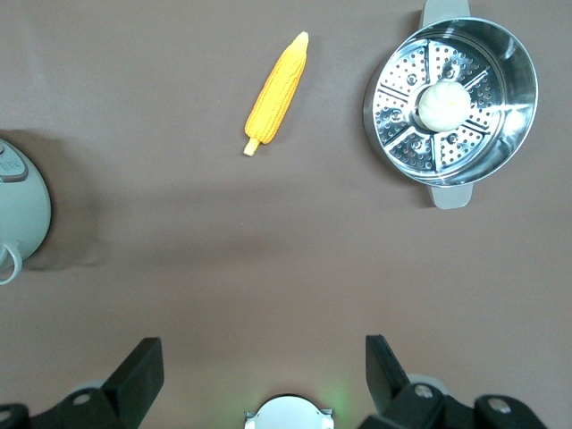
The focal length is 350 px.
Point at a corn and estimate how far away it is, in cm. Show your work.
Location: (278, 92)
Opposite edges: (246, 155), (307, 34)
Apparent size = √((307 − 246)² + (155 − 34)²) = 136 px
Real size ≈ 20.9 cm
Depth = focal length × real size / apparent size = 350 × 20.9 / 136 = 53.8 cm
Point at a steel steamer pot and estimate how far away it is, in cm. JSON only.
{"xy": [529, 99], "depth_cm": 51.3}
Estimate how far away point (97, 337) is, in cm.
68.8
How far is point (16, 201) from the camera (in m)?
0.521
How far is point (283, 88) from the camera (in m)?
0.536
